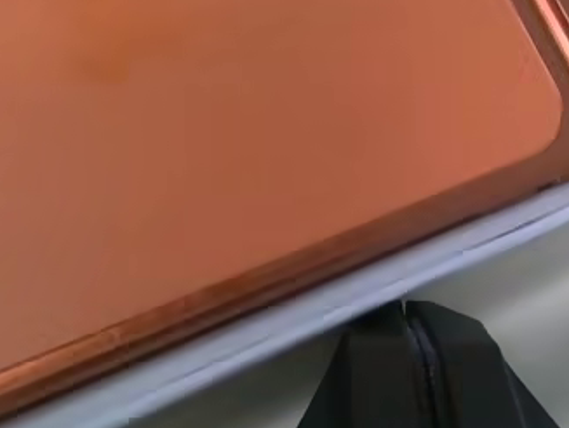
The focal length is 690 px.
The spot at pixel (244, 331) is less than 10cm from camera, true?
yes
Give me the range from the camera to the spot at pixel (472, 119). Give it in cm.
9.1
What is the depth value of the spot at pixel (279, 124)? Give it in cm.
8.7
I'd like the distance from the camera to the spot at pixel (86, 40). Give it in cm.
8.8
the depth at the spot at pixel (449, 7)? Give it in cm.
9.6
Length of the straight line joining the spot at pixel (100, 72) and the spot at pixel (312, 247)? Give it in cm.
3.3
